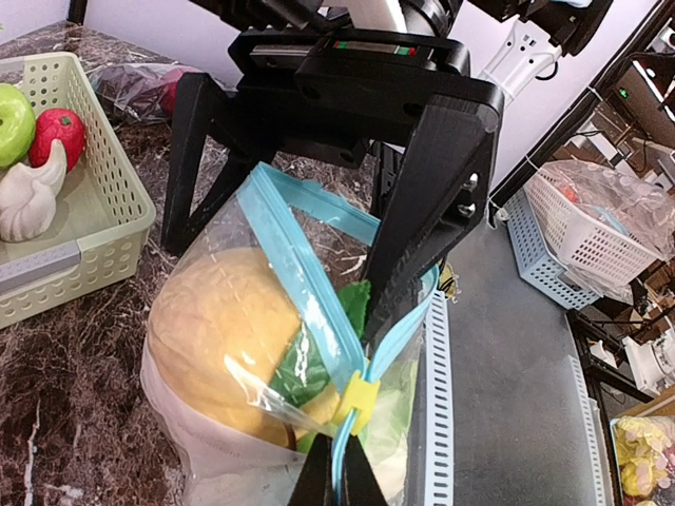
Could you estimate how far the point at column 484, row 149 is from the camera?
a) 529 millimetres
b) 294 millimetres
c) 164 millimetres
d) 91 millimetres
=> d
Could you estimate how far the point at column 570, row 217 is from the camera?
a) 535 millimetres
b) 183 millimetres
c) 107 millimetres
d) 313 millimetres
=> a
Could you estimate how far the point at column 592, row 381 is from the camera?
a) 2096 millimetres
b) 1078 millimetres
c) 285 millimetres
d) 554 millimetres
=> d
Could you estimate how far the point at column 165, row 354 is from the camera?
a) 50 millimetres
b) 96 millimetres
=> b
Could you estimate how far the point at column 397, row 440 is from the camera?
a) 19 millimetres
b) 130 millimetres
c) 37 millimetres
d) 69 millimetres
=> b
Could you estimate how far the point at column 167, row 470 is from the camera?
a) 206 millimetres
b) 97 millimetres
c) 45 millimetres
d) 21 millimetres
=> a
